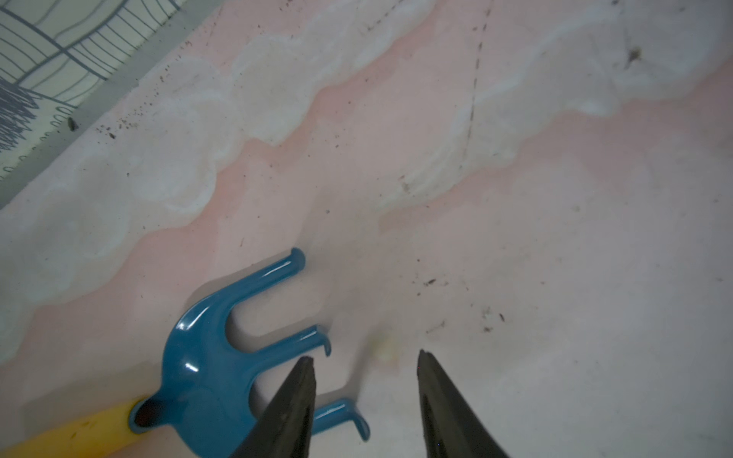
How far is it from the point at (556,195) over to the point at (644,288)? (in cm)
about 4.3 centimeters
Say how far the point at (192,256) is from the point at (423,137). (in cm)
about 12.8 centimeters
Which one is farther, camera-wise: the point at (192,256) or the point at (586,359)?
the point at (192,256)
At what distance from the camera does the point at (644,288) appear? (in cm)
about 9.3 centimeters
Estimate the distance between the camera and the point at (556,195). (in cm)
about 10.0 centimeters
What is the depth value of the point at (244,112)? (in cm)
about 13.1 centimeters
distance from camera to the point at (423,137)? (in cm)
about 11.2 centimeters
